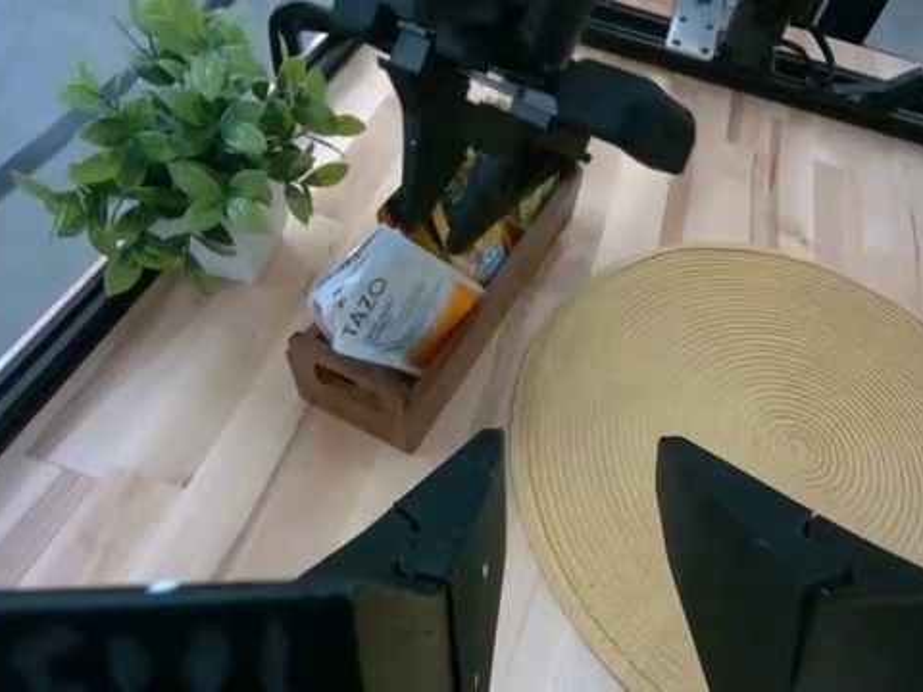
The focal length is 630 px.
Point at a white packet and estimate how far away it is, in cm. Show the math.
Pixel: (395, 298)
Opposite edges: (336, 270), (443, 341)
Size in the image = sqrt((443 - 336)^2 + (341 - 270)^2) = 128 px
Actual size ≈ 7.0 cm
Distance from the camera = focal length * actual size / size in the image = 630 * 7.0 / 128 = 34.5 cm
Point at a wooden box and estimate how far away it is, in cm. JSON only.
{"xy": [377, 396], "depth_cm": 33.3}
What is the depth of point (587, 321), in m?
0.440
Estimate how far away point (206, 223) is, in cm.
31.9
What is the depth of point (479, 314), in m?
0.378
